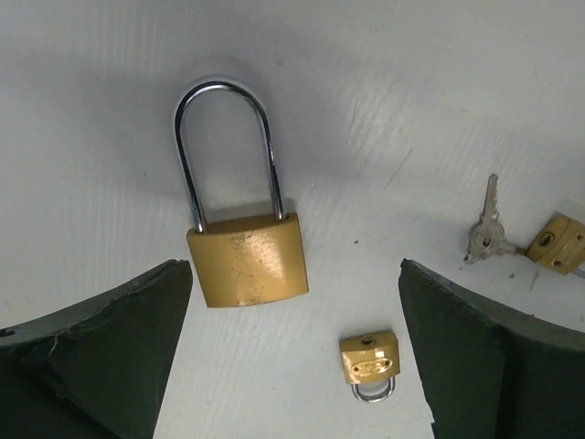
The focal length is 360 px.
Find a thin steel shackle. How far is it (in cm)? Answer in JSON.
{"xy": [212, 82], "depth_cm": 15.5}
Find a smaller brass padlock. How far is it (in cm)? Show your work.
Position in the image: (370, 356)
Opposite edges: (345, 372), (398, 363)
Span in pixels = sqrt((398 - 345)**2 + (372 - 363)**2) = 54 px
Physical span ~ 3.5 cm
Distance from the camera = focal length * physical span / span in pixels = 360 * 3.5 / 54 = 23.3 cm
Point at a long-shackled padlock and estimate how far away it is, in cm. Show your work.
Position in the image: (249, 260)
Opposite edges: (217, 77), (255, 304)
Span in pixels = sqrt((255 - 217)**2 + (304 - 77)**2) = 230 px
Physical span ~ 11.2 cm
Distance from the camera = focal length * physical span / span in pixels = 360 * 11.2 / 230 = 17.5 cm
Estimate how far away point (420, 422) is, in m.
0.276
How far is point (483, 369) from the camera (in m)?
0.081
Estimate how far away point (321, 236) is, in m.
0.196
